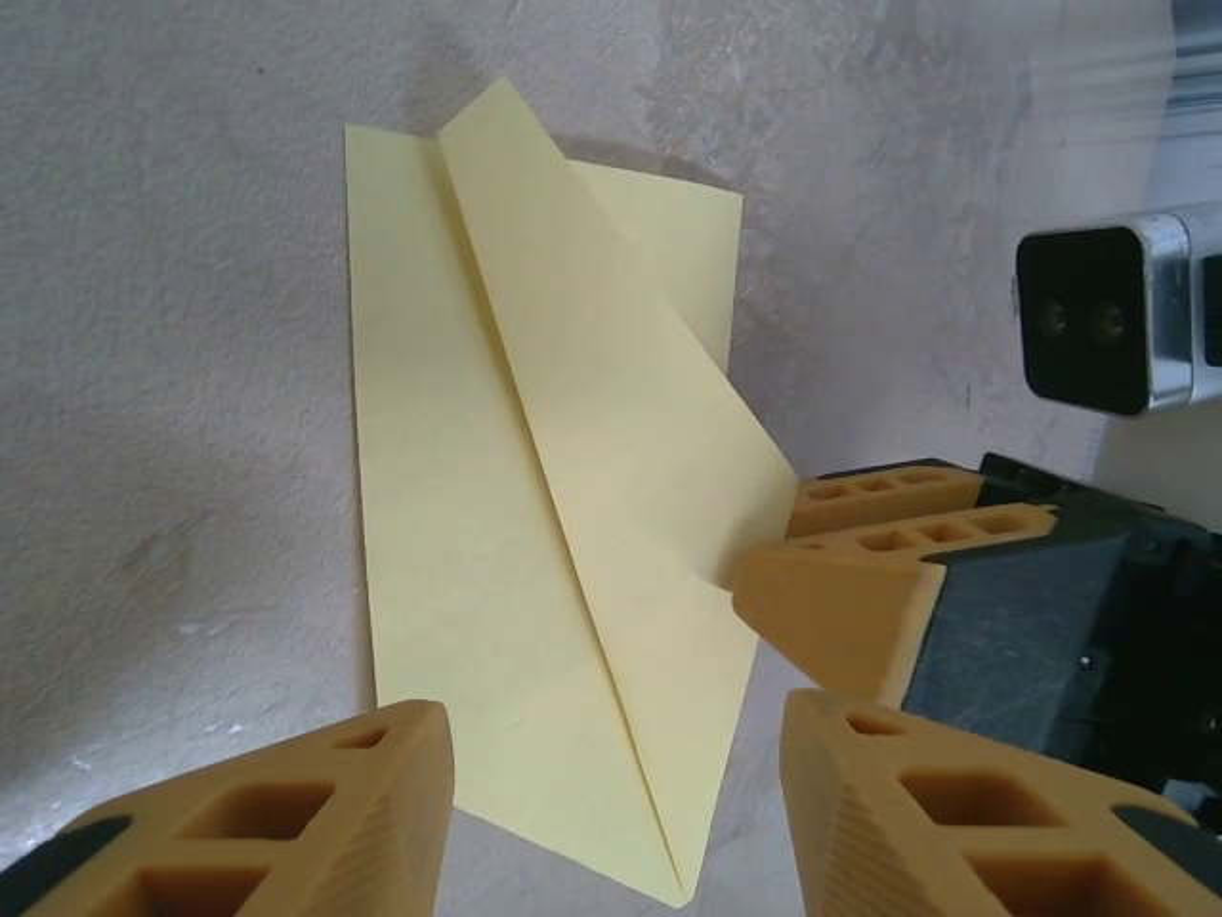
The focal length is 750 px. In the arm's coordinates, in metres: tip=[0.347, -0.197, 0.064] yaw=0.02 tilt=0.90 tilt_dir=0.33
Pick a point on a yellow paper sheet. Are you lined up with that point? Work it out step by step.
Yellow paper sheet: at (478, 600)
Going straight down, the gripper lands at: (391, 619)
Offset right in the image ≈ 0.019 m
Offset up in the image ≈ -0.002 m
Image right, in the arm's axes = (cos(yaw), sin(yaw)) = (cos(0.02), sin(0.02)) = (1.000, 0.020)
Image up, in the arm's axes = (-sin(yaw), cos(yaw)) = (-0.020, 1.000)
Move = offset right × image right + offset up × image up = 0.019 × (1.000, 0.020) + (-0.002) × (-0.020, 1.000) = (0.019, -0.002) m
Goal = tip + move = (0.347, -0.197) + (0.019, -0.002) = (0.366, -0.199) m
Distance to move = √(0.019² + (-0.002)²) = 0.019 m
Lined up (within 0.02 m)? 0.019 < 0.02, so yes
